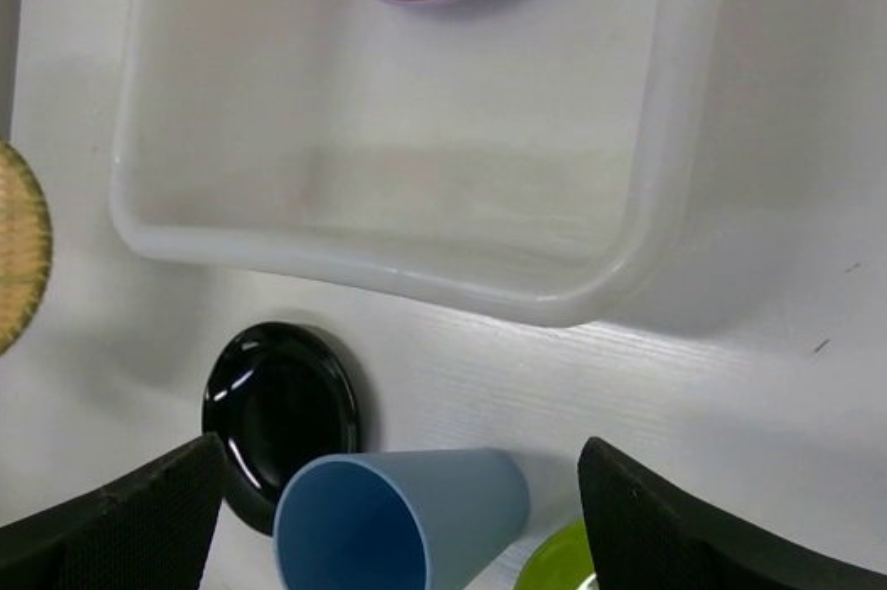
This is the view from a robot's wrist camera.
Sliding the black plate @ (281, 406) straight sideways out of the frame, which way is the longer trip, right or left?
Right.
If only the left half of the picture were blacked out, would the black plate @ (281, 406) be mostly blacked out too?
Yes.
